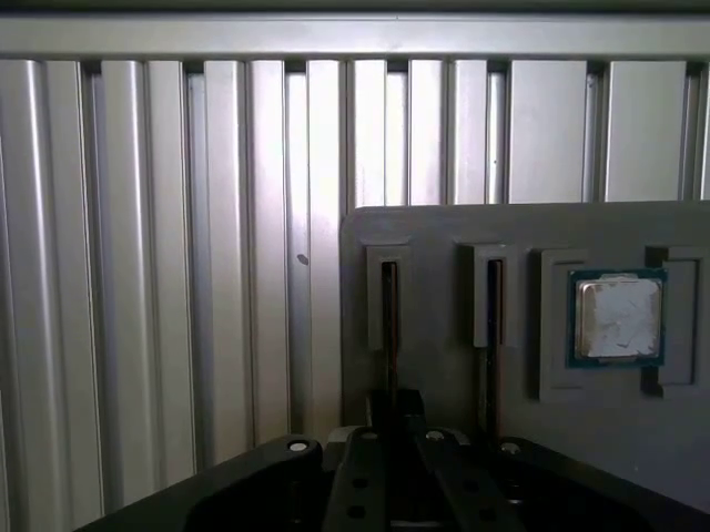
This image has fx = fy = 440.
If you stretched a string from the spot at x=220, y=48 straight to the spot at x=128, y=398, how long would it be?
About 14.6 cm, straight-line.
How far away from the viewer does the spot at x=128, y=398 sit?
The depth is 18.0 cm.
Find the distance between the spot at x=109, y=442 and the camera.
I'd say 18.2 cm.
